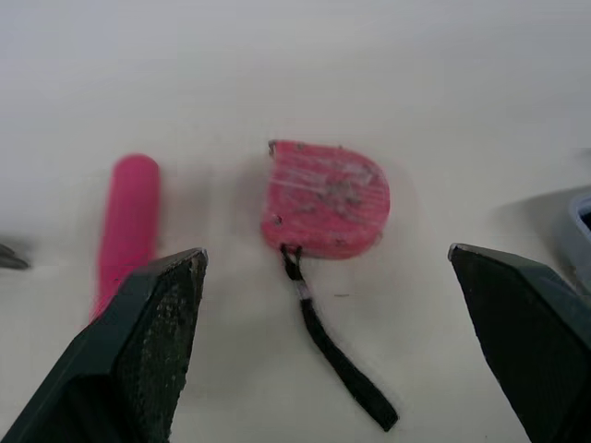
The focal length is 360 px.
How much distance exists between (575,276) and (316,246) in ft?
0.364

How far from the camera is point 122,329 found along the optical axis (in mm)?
60

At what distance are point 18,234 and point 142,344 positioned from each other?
0.141m

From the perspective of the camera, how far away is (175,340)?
3.04 inches

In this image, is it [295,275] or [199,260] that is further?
[295,275]

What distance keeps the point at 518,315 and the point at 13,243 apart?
19.1 cm

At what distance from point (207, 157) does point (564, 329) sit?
0.571ft

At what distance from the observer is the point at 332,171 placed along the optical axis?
0.173 meters

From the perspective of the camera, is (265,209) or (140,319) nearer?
(140,319)

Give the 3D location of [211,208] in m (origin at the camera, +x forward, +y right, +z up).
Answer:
(0.176, -0.042, 0.008)

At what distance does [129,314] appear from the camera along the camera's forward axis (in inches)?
2.49

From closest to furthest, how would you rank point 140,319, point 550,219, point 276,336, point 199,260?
point 140,319 → point 199,260 → point 276,336 → point 550,219

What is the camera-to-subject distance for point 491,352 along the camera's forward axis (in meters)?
0.083

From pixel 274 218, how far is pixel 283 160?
0.036 meters

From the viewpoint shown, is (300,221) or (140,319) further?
(300,221)

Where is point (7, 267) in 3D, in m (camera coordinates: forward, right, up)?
(0.148, -0.121, -0.018)

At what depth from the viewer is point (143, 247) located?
0.482 ft

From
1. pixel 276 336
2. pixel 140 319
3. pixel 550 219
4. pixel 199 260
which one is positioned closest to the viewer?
pixel 140 319

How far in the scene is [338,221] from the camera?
0.154 metres

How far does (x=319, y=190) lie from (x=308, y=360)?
2.86 inches

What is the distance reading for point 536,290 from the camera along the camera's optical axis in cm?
6.8

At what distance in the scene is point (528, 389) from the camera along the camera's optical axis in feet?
0.230

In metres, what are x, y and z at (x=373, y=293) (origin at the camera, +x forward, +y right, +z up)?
(0.152, 0.031, -0.029)
